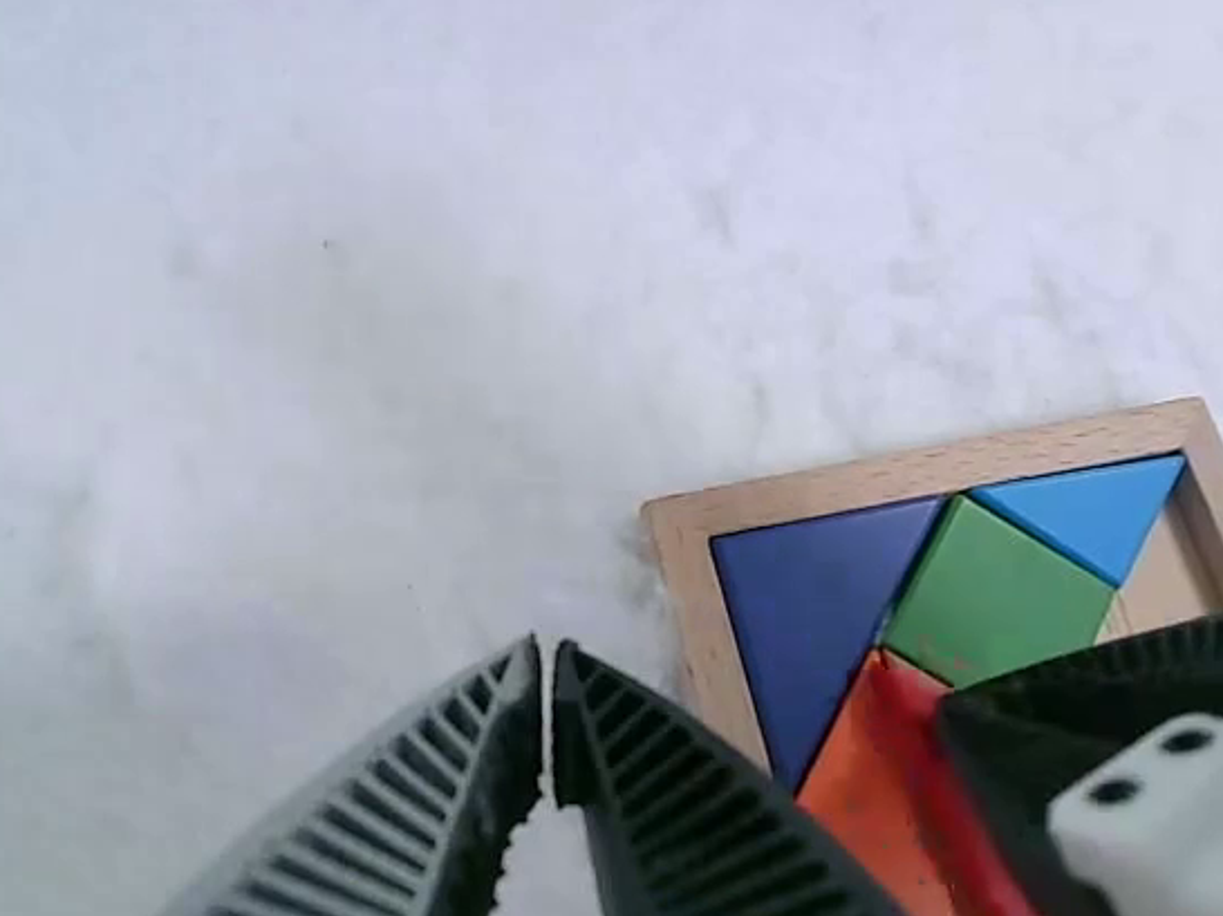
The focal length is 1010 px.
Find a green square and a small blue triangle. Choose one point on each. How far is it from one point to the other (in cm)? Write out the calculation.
Green square: pixel (995, 603), depth ≈ 18.6 cm
Small blue triangle: pixel (1096, 513), depth ≈ 19.5 cm
Gap in the image plane ≈ 2.8 cm
Depth gap = 19.5 − 18.6 = 0.9 cm
Distance = √(gap in the image plane² + depth gap²) = √(2.8² + 0.9²) = 2.9 cm
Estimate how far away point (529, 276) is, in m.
0.207
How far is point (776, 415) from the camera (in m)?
0.203
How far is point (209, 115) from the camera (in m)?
0.211
